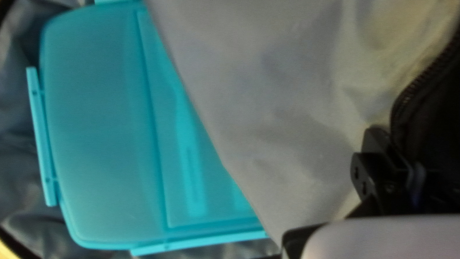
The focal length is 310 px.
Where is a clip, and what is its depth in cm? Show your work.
Position in the image: (42, 135)
Edge pixels: (31, 67), (53, 206)
Size in the image = sqrt((53 - 31)**2 + (206 - 67)**2) = 141 px
Actual size ~ 11.1 cm
Distance from the camera = focal length * actual size / size in the image = 310 * 11.1 / 141 = 24.4 cm
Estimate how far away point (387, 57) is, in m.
0.156
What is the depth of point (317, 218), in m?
0.185
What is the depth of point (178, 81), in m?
0.236
